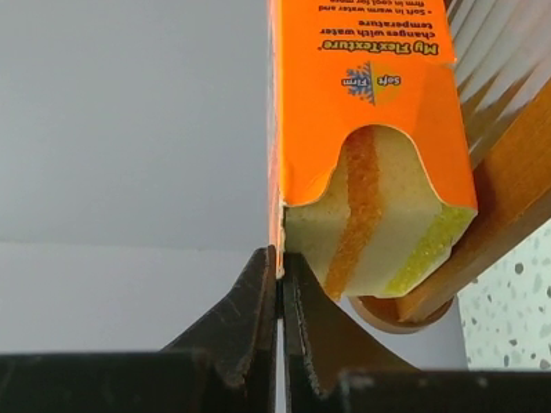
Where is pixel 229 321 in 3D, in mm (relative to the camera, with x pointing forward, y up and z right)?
(94, -20, -8)

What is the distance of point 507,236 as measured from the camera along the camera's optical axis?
0.130m

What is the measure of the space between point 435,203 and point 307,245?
3.2 cm

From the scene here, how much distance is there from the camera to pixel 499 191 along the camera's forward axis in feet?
0.412

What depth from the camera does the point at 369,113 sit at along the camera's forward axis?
0.417ft

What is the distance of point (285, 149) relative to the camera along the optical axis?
0.123 m

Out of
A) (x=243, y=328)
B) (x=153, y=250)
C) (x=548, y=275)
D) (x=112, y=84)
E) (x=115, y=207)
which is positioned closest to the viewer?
(x=243, y=328)

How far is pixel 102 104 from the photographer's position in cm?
54.8

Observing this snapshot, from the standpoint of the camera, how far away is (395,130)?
0.419 feet

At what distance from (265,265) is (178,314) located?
0.693 metres

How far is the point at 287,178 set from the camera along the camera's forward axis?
120mm

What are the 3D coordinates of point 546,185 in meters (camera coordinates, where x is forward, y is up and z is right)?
(0.110, 0.004, 0.056)

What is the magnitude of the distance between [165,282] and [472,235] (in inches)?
28.14

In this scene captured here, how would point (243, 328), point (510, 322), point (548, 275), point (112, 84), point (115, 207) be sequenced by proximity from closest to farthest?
point (243, 328) < point (112, 84) < point (548, 275) < point (510, 322) < point (115, 207)

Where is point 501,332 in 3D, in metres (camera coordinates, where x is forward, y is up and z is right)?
(0.671, -0.157, 0.282)

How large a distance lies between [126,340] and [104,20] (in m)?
0.472

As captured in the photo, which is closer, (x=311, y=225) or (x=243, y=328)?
(x=243, y=328)

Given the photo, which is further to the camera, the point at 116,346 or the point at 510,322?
the point at 116,346

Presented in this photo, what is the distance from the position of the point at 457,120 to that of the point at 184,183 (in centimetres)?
57.7

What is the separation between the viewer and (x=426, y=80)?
0.431 feet

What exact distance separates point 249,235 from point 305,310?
710 mm

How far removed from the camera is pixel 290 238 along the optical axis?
0.129m

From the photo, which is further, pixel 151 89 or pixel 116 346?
pixel 116 346
